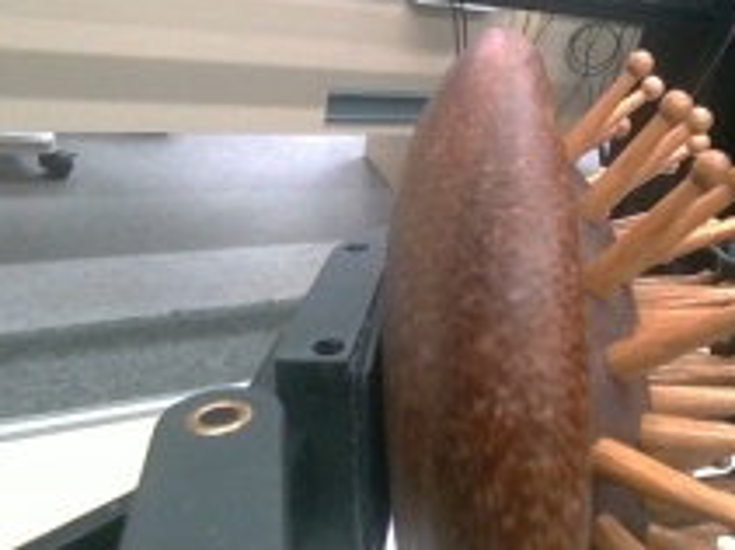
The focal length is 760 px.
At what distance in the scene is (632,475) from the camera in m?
0.080

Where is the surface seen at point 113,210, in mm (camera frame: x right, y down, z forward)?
(-528, -139, 1694)

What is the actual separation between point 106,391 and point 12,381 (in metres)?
0.136

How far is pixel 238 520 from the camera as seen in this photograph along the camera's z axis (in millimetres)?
65

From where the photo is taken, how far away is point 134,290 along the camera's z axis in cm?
148.0

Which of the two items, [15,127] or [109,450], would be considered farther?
[15,127]

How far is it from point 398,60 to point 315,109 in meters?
0.179

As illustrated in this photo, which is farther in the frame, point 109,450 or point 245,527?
point 109,450

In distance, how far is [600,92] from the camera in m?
1.579

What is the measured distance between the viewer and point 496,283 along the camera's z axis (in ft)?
0.230

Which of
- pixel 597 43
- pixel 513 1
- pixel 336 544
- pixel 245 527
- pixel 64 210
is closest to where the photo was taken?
pixel 245 527

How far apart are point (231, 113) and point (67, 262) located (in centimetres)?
44.6

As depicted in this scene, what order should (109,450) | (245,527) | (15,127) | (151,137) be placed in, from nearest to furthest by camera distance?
(245,527) → (109,450) → (15,127) → (151,137)

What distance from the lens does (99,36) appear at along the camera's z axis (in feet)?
3.959

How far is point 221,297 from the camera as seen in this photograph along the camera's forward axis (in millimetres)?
1505

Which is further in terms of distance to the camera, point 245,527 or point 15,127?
point 15,127

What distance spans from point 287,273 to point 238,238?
0.155m

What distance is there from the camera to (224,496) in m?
0.068

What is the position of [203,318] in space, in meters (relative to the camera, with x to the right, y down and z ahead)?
(-0.290, 0.078, 1.445)

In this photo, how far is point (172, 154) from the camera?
194.3 centimetres

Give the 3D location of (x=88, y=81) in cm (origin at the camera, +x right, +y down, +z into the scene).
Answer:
(-42.8, -30.4, 124.4)

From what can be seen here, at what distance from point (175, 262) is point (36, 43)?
0.517 m

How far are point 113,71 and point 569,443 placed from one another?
4.250 ft
